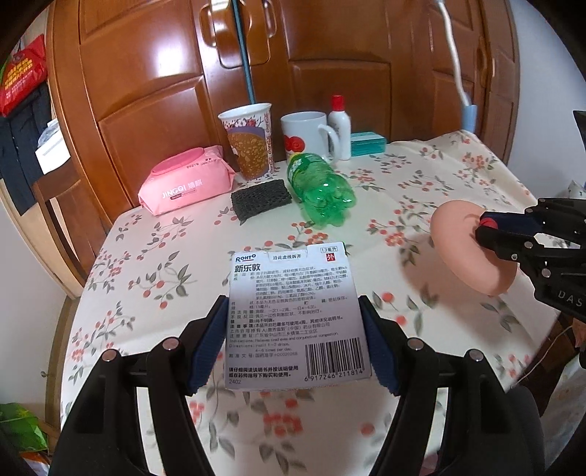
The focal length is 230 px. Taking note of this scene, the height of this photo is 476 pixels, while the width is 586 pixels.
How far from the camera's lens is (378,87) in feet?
1.256

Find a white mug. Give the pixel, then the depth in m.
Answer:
[307, 135], 0.347 m

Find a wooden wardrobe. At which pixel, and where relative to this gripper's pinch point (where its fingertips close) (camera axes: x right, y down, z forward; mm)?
(154, 73), offset (-241, -336, 129)

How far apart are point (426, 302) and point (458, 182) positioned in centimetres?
28.5

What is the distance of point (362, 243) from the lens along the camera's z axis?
246 millimetres

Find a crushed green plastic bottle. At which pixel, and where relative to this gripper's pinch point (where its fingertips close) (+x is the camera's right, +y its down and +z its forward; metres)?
(318, 190), offset (0.034, -0.094, 0.121)

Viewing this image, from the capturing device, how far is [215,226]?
0.309 m

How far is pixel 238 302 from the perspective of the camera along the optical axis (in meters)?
0.112

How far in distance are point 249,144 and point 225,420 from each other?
358 millimetres

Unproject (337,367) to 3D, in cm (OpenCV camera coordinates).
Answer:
(2.1, 5.5, 8.7)

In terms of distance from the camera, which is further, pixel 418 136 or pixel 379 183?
pixel 418 136

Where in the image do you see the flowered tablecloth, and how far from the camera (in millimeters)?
(421, 175), 342 millimeters

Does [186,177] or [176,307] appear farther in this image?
[186,177]

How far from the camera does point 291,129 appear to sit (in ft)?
1.132

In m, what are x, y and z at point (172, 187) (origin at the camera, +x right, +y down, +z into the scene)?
(-0.193, -0.092, 0.327)

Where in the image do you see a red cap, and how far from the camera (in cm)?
(337, 104), 34.5 cm

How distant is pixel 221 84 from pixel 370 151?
12.66 inches

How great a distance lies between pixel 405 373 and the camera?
6.3 cm

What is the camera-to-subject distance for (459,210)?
14.9 centimetres

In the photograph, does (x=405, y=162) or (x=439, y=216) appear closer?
(x=439, y=216)

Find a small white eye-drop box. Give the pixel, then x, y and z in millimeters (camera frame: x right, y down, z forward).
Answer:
[296,314], at (4, 35, 105)

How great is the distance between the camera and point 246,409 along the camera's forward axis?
13.5cm

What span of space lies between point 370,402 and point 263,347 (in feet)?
0.340
